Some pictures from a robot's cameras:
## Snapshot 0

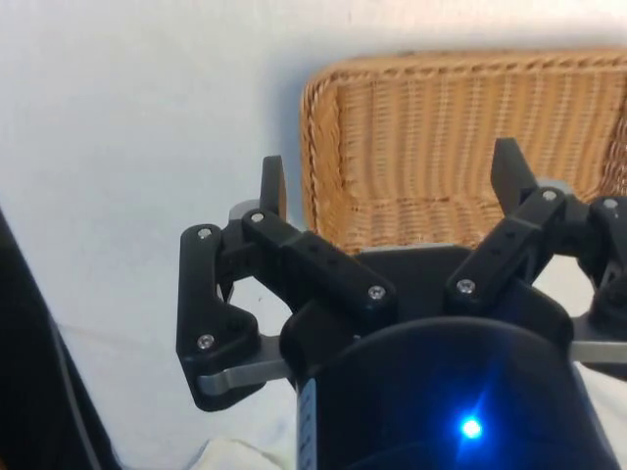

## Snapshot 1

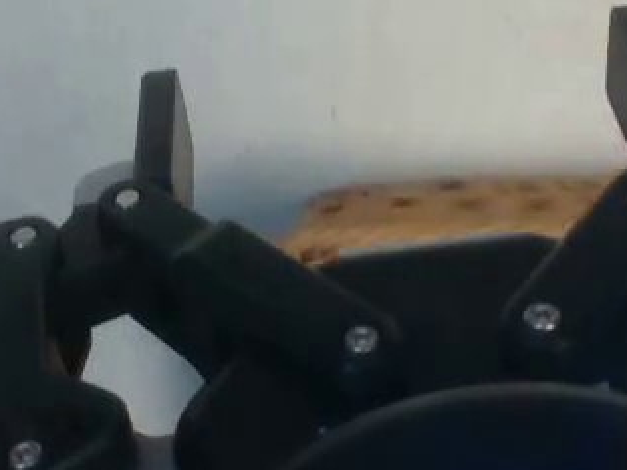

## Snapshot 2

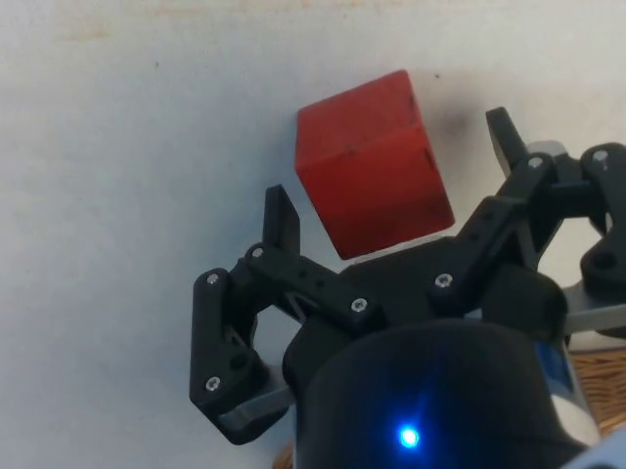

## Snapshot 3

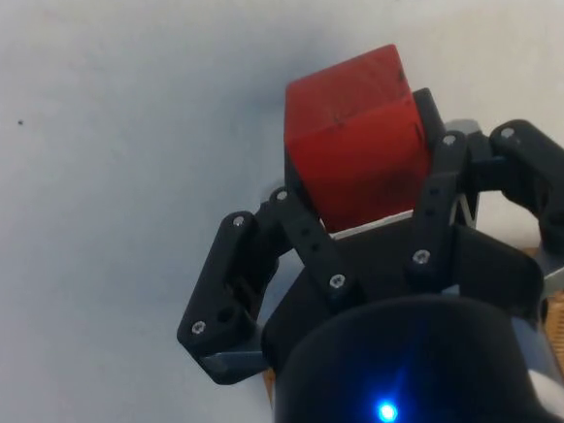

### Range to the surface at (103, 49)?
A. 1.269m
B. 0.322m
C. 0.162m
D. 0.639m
B

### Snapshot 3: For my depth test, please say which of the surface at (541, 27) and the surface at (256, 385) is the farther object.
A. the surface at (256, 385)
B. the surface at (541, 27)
A

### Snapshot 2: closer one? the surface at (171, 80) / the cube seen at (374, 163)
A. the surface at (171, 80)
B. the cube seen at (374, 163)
B

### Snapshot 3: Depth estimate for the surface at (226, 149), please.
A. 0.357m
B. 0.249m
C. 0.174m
A

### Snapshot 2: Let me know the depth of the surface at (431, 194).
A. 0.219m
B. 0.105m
A

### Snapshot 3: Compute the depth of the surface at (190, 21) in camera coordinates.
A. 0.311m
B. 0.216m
A

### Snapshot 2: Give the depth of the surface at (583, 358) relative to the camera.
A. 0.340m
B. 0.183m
A

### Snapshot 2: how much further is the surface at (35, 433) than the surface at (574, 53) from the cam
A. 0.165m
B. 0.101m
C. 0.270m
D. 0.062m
A

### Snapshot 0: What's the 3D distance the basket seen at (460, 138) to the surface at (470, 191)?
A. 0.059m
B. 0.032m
A

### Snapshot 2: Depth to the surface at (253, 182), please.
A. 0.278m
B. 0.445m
A

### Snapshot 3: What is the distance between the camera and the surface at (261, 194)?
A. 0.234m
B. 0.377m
B

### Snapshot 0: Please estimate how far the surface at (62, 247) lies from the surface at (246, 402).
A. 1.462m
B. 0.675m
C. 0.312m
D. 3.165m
C

